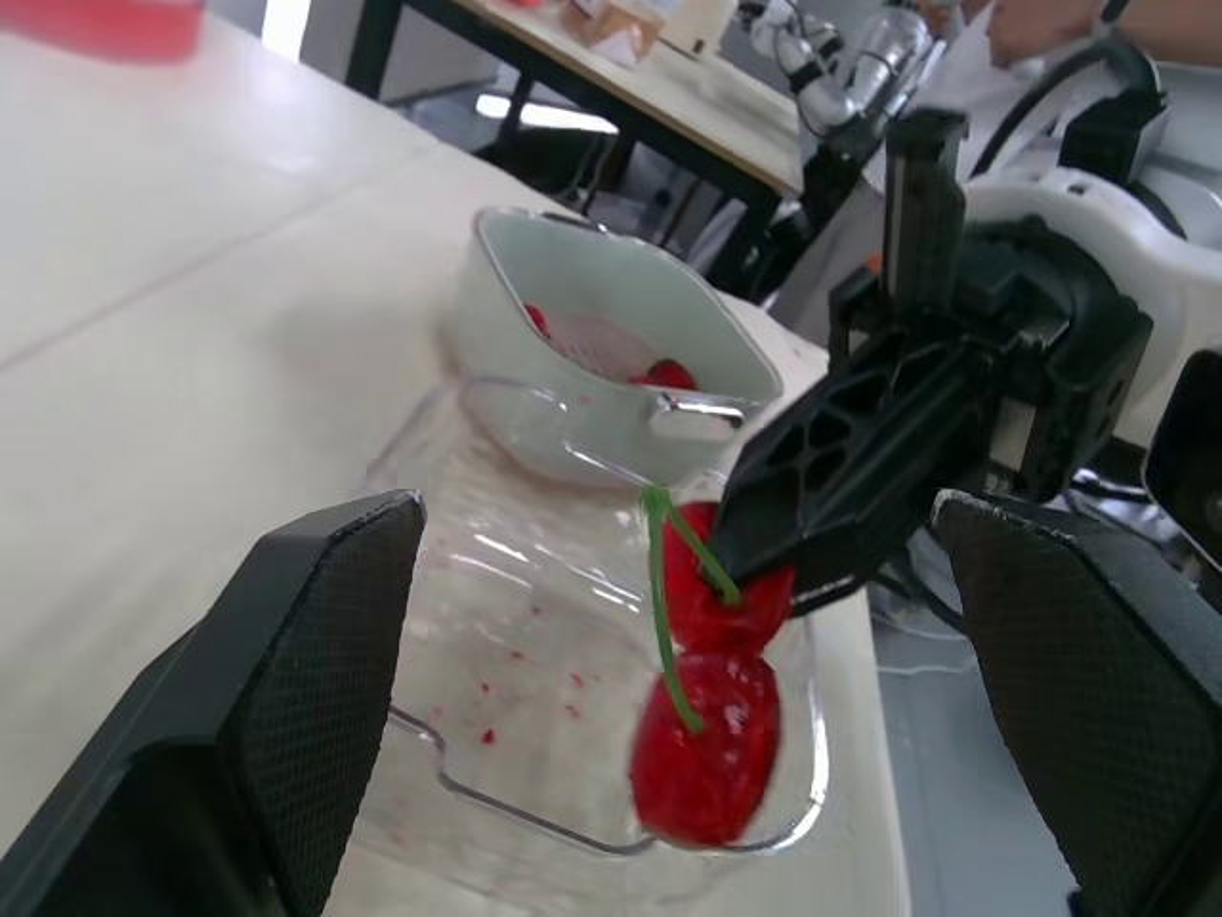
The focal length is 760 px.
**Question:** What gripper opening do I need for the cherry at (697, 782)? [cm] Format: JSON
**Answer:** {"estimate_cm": 2.3}

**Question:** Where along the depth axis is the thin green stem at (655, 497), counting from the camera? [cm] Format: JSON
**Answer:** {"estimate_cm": 13.1}

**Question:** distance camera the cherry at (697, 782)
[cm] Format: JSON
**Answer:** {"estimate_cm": 11.7}

